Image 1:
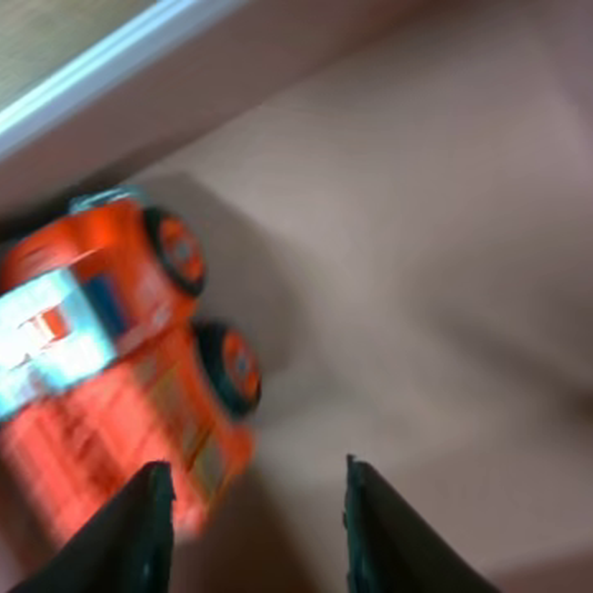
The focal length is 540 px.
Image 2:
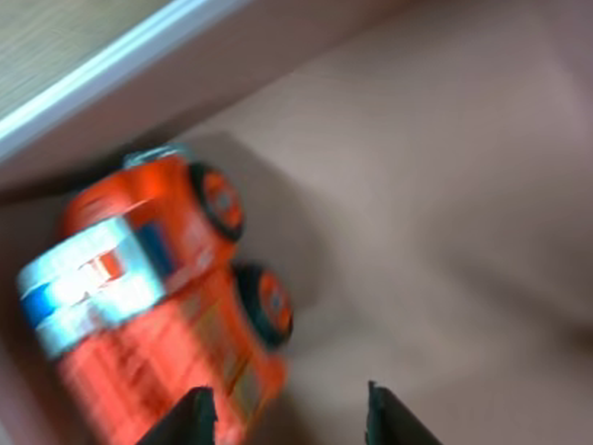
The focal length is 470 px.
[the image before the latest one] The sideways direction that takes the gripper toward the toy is left.
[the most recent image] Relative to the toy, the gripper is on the right.
